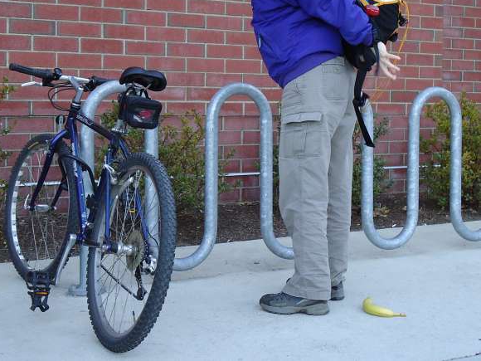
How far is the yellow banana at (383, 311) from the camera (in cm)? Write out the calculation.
Opposite edges: (363, 299), (404, 317)
Real size ≈ 20.4 cm
Size in the image = √((404 - 363)² + (317 - 299)²) = 45 px
Focal length ≈ 770 px
Distance = focal length × real size / size in the image = 770 × 20.4 / 45 = 349.1 cm
